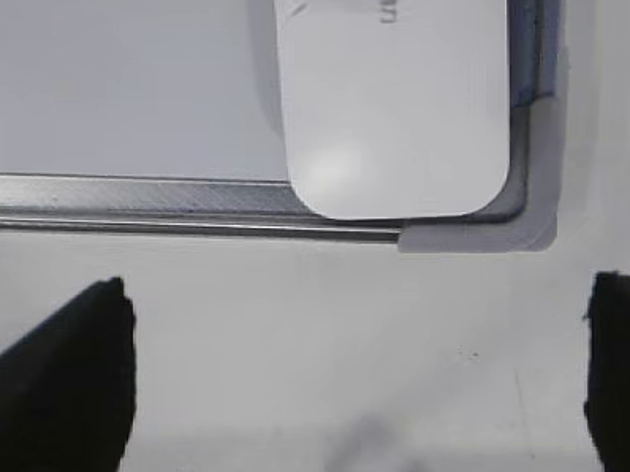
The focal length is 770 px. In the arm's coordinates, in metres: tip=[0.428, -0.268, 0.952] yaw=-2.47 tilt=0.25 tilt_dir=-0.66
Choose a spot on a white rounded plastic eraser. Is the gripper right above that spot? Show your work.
White rounded plastic eraser: pixel (391, 2)
Spot straight below the gripper: (372, 175)
Error right in the picture ~ 0.005 m
Error up in the picture ~ 0.052 m
Picture right, in the arm's axes = (cos(yaw), sin(yaw)) = (cos(-2.47), sin(-2.47)) = (-0.783, -0.622)
Picture up, in the arm's axes = (-sin(yaw), cos(yaw)) = (0.622, -0.783)
Move = error right * picture right + error up * picture up = 0.005 * (-0.783, -0.622) + 0.052 * (0.622, -0.783) = (0.028, -0.044) m
New position = tip + move = (0.428, -0.268) + (0.028, -0.044) = (0.456, -0.312) m
Length of the move = sqrt(0.028**2 + (-0.044)**2) = 0.052 m
Lined up (within 0.02 m)? 0.052 >= 0.02, so no
